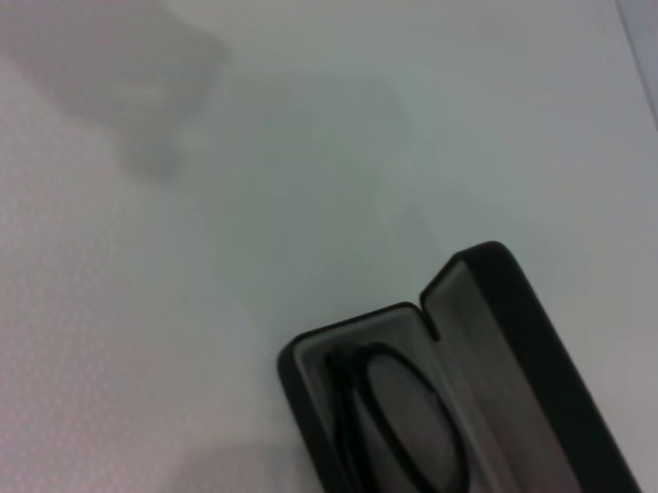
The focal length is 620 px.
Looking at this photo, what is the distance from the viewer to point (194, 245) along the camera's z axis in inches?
9.25

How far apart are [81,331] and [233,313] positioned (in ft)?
0.172

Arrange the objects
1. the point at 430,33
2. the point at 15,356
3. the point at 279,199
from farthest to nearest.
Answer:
1. the point at 430,33
2. the point at 279,199
3. the point at 15,356

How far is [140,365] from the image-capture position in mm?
206

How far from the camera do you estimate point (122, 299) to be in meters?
0.213

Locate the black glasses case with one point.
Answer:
[514, 307]

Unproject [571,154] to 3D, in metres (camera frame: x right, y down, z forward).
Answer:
(0.141, -0.056, 0.377)

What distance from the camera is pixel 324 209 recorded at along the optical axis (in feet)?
0.887

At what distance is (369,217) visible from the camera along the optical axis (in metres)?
0.281

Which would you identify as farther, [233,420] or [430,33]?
[430,33]

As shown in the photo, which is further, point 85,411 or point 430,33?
point 430,33

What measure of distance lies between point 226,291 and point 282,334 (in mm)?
27

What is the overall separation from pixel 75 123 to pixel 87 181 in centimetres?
2.3

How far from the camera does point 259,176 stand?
260mm

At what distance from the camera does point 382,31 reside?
13.22 inches

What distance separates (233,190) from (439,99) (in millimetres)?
142

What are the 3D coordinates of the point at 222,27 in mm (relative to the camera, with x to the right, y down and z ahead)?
(-51, -99, 280)

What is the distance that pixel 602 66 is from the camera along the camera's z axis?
43.6cm
